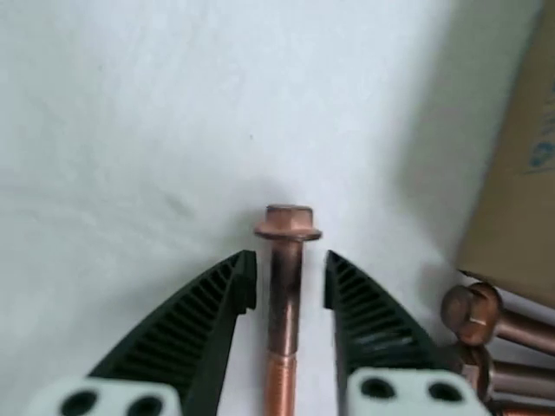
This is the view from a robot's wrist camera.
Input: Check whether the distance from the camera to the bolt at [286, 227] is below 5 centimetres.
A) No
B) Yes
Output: A
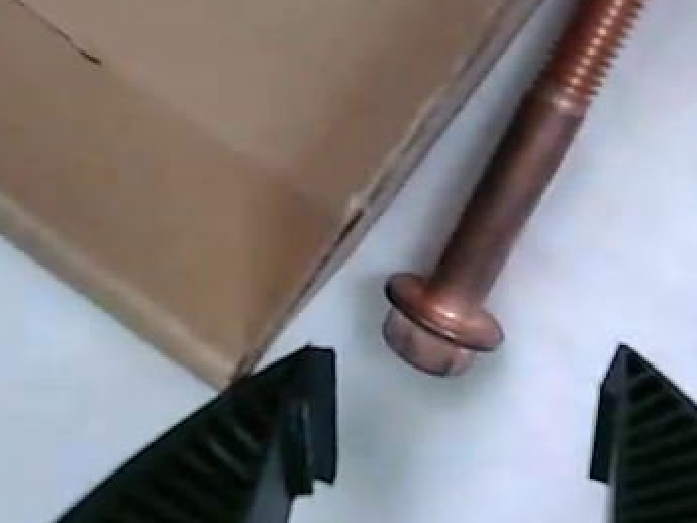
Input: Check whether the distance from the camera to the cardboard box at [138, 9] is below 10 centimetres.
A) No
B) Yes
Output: A
